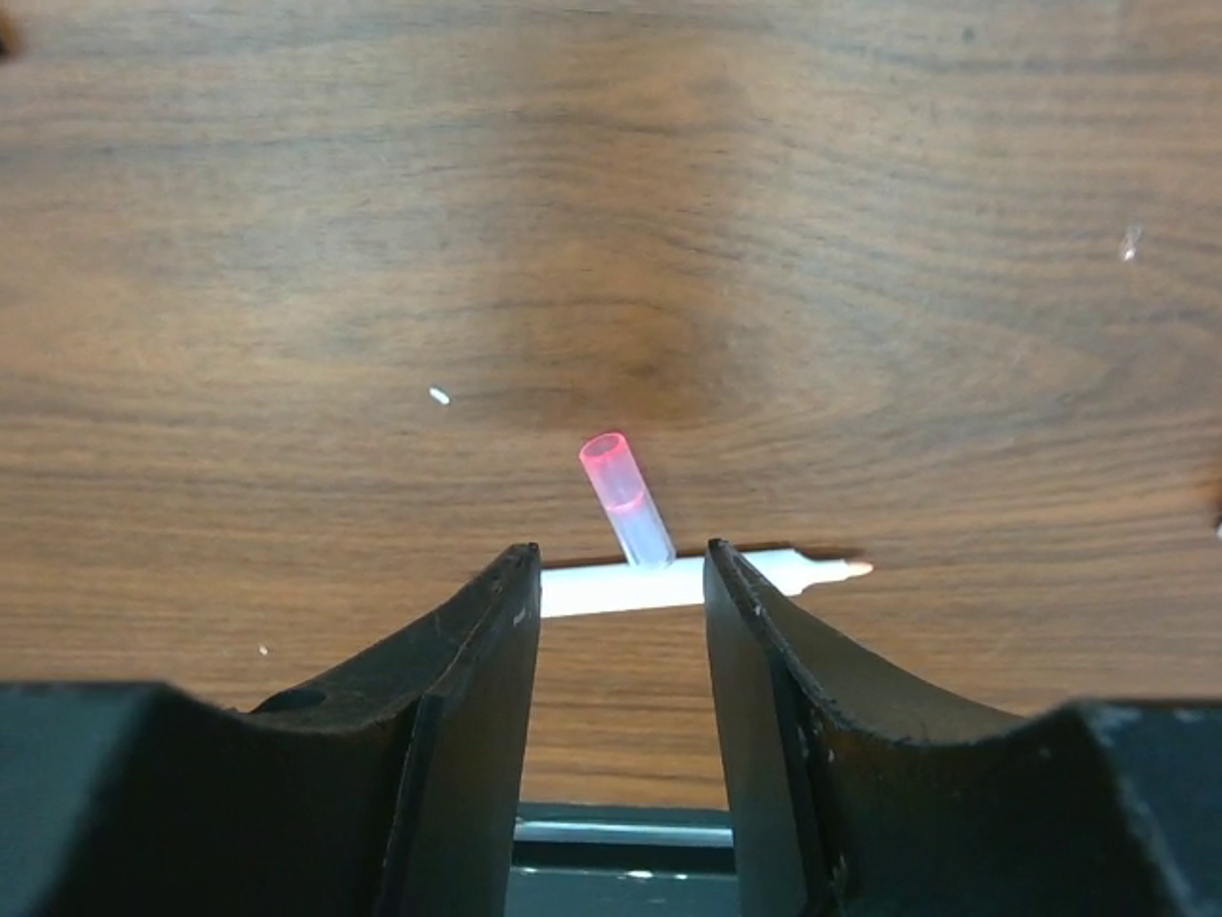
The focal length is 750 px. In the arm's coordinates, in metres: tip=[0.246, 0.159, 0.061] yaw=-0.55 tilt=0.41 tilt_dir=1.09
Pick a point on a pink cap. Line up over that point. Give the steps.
Pink cap: at (608, 463)
Going straight down, the gripper lands at: (626, 458)
Offset right in the image: about -0.004 m
Offset up in the image: about 0.000 m
Image right, in the arm's axes = (cos(yaw), sin(yaw)) = (cos(-0.55), sin(-0.55)) = (0.853, -0.523)
Image up, in the arm's axes = (-sin(yaw), cos(yaw)) = (0.523, 0.853)
Move = offset right * image right + offset up * image up = -0.004 * (0.853, -0.523) + 0.000 * (0.523, 0.853) = (-0.003, 0.002) m
New position = tip + move = (0.246, 0.159) + (-0.003, 0.002) = (0.243, 0.161) m
Length of the move = sqrt((-0.003)^2 + 0.002^2) = 0.004 m
Lined up before the move (within 0.02 m)? 0.004 < 0.02, so yes
